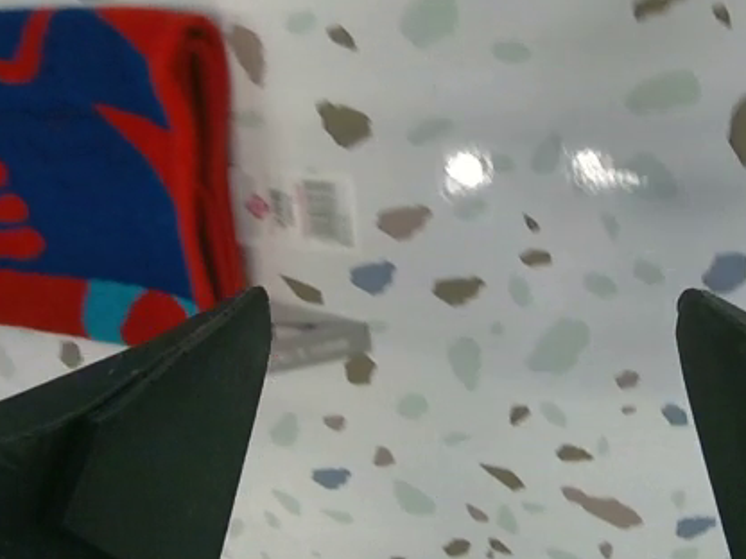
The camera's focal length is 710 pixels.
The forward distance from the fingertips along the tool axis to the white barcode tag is 8 centimetres.
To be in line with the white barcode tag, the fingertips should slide 6 centimetres to the left.
